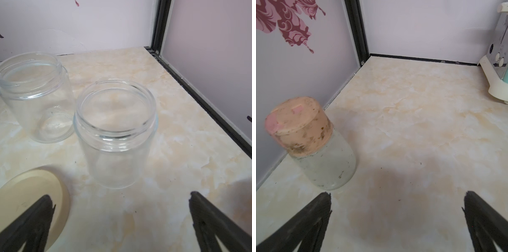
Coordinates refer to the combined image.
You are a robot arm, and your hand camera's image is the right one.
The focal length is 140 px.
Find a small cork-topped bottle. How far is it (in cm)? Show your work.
Pixel: (315, 141)
Endpoints: (282, 103), (343, 185)
Size in pixels = √((343 - 282)² + (185 - 103)²) = 102 px
True size ≈ 11.2 cm
Distance from the camera = focal length · true size / size in pixels = 140 · 11.2 / 102 = 15.4 cm
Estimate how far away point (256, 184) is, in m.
0.222
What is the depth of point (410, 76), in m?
0.340
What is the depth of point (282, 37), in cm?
25.3
